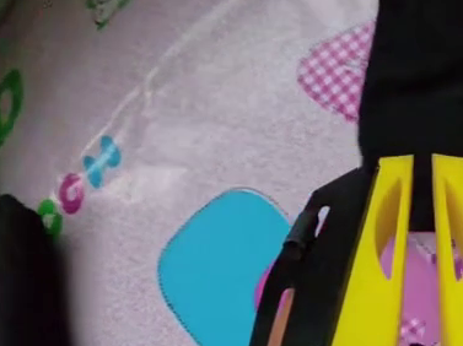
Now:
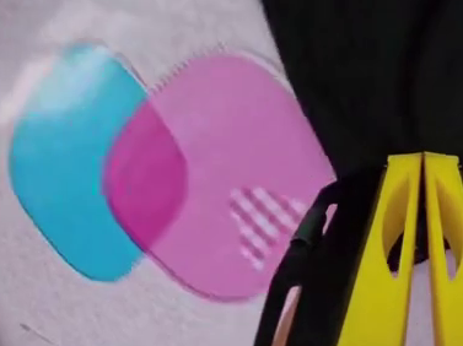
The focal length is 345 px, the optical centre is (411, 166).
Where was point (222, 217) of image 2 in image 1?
hidden
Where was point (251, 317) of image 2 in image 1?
out of view
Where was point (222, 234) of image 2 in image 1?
hidden
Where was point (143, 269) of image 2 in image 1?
out of view
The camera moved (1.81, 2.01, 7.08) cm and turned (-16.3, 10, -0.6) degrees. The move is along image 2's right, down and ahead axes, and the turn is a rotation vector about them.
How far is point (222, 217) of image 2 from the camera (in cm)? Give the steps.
Same point in image 1: hidden, so can't triangulate
Estimated depth ≈ 16.6 cm
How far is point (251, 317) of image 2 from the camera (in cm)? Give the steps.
Same point in image 1: out of view, so can't triangulate
Estimated depth ≈ 18.1 cm
